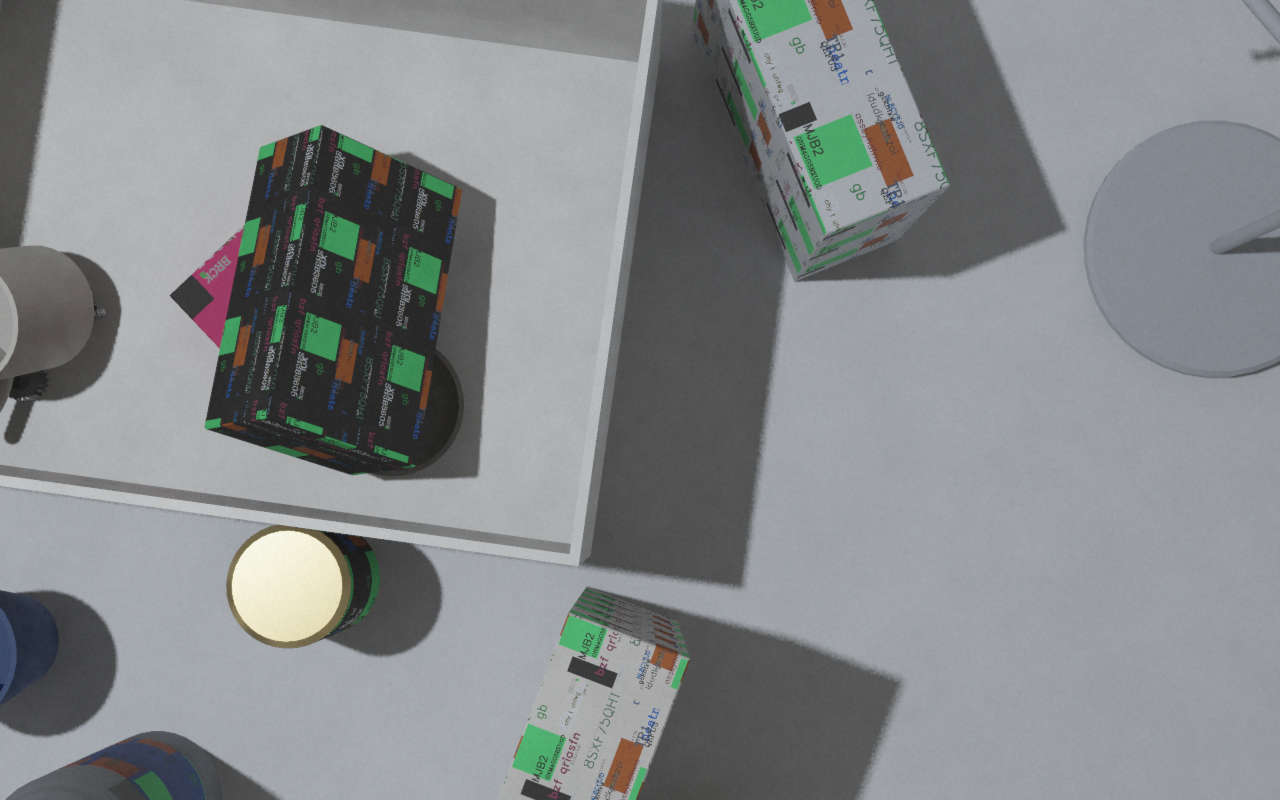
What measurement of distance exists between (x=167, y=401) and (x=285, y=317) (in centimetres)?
17.1

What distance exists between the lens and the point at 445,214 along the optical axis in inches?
42.54

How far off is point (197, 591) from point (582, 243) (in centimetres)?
30.7

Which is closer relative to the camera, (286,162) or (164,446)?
(286,162)

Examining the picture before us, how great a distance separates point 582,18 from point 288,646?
1.238 feet

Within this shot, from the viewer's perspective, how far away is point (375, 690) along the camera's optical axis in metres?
1.127

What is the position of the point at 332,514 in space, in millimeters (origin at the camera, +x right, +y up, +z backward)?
(-167, -62, -1042)

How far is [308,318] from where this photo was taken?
1.008m

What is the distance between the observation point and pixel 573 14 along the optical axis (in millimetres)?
1053

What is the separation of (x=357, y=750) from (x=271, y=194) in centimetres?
33.0

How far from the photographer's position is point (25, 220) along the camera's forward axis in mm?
1139

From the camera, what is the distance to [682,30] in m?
1.149

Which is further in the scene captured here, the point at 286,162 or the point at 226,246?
the point at 226,246

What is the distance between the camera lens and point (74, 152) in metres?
1.142

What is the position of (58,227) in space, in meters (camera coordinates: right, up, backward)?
(-0.346, 0.103, -1.139)

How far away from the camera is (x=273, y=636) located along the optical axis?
1007 mm
